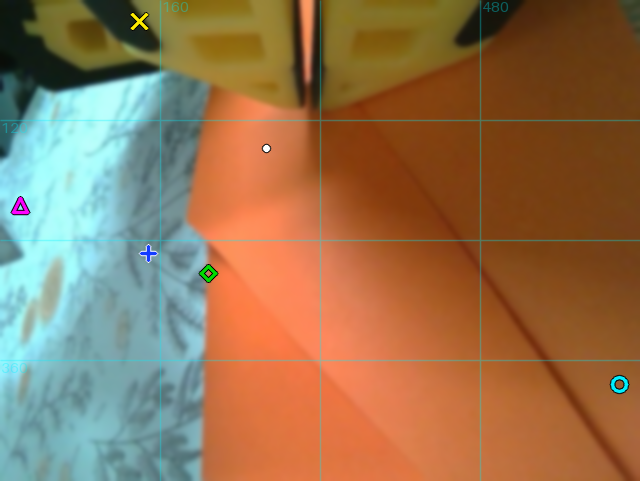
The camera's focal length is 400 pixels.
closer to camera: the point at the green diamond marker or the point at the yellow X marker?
the point at the yellow X marker
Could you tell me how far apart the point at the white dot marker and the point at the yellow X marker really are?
1.9 in
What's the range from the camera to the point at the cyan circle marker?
1.9 in
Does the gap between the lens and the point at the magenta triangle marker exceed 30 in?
no
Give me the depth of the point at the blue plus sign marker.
5.7 in
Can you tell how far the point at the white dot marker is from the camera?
4.1 in
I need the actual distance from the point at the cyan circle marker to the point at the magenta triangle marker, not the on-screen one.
16.1 in
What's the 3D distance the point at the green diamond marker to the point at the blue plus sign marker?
1.7 in
